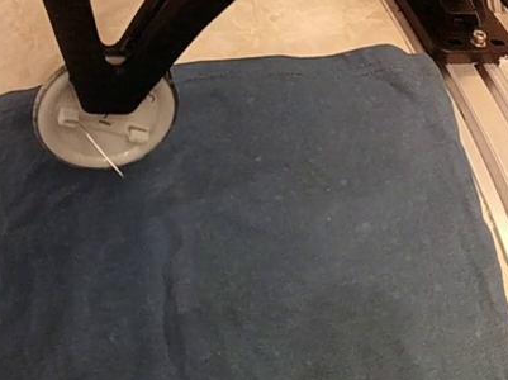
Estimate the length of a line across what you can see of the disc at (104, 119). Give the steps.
Real size ≈ 4.0 cm
Edges: (35, 114), (170, 125)
Size in pixels = √((170 - 35)² + (125 - 114)²) = 135 px
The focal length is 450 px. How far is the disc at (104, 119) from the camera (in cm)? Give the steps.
Depth = focal length · real size / size in pixels = 450 · 4.0 / 135 = 13.3 cm
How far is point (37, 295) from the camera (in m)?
0.18
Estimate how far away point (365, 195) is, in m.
0.20
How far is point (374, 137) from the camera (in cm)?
21.4
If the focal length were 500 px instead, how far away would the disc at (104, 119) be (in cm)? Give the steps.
Depth = focal length · real size / size in pixels = 500 · 4.0 / 135 = 14.8 cm
